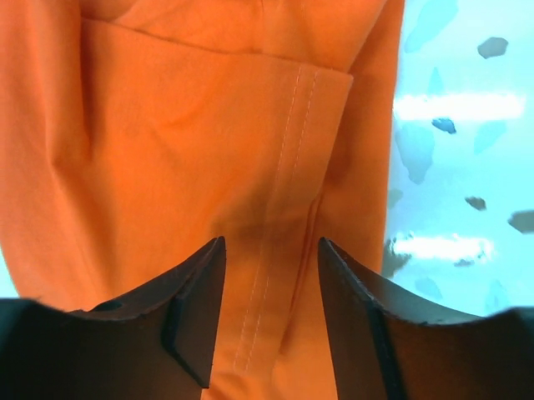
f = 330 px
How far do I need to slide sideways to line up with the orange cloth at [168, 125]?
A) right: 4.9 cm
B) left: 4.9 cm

B

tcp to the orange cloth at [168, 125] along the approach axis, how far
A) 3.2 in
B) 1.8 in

B

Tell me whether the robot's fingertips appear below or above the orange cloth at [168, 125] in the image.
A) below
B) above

A

